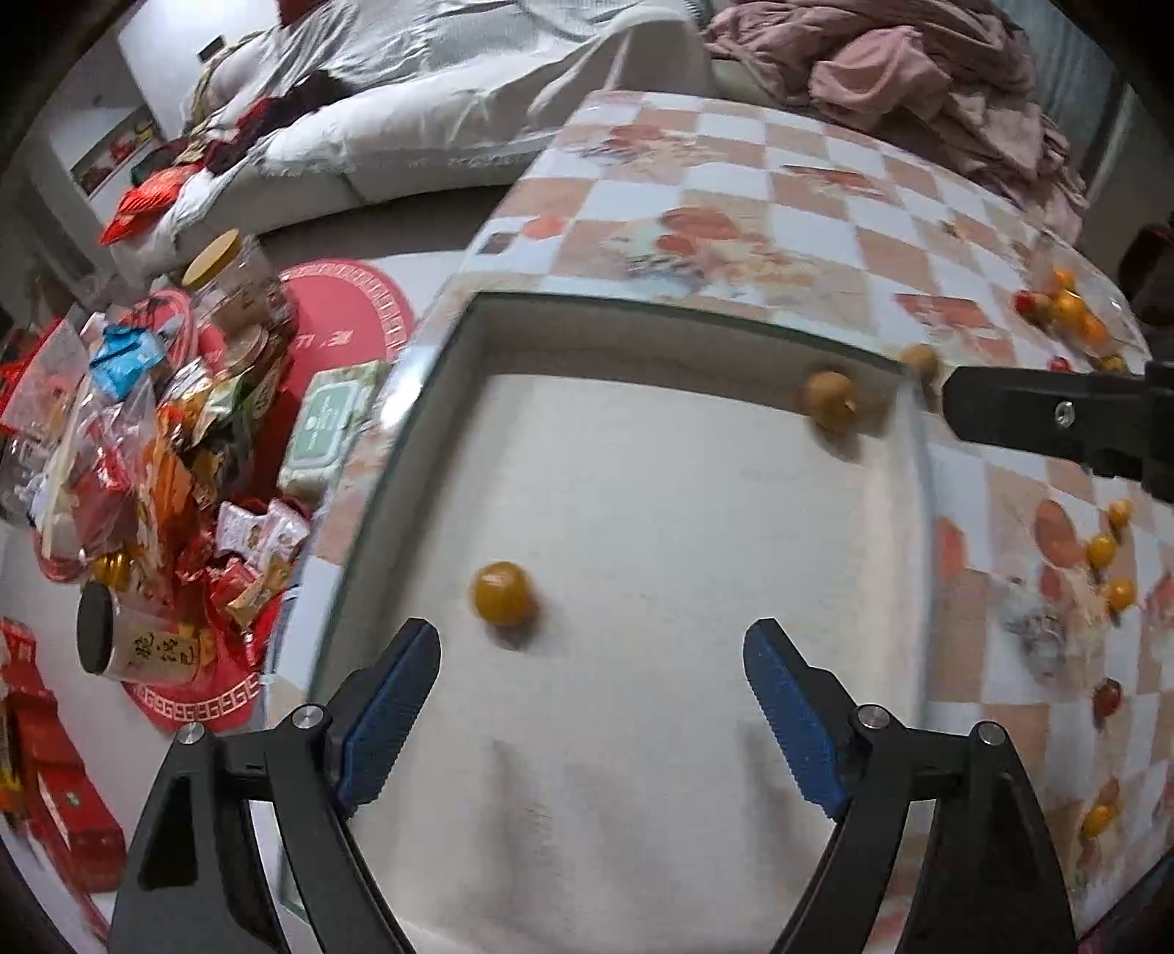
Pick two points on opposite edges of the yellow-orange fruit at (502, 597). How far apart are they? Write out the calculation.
Real size ≈ 2.3 cm
Edge pixels: (473, 608), (534, 587)
Apparent size = √((534 - 473)² + (608 - 587)²) = 65 px
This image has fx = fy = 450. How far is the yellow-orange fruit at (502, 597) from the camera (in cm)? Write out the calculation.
Depth = focal length × real size / apparent size = 450 × 2.3 / 65 = 15.9 cm
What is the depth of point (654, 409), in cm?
20.0
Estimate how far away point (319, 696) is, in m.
0.133
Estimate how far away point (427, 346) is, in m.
0.232
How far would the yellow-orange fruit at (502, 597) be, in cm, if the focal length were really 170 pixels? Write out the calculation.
Depth = focal length × real size / apparent size = 170 × 2.3 / 65 = 6.0 cm
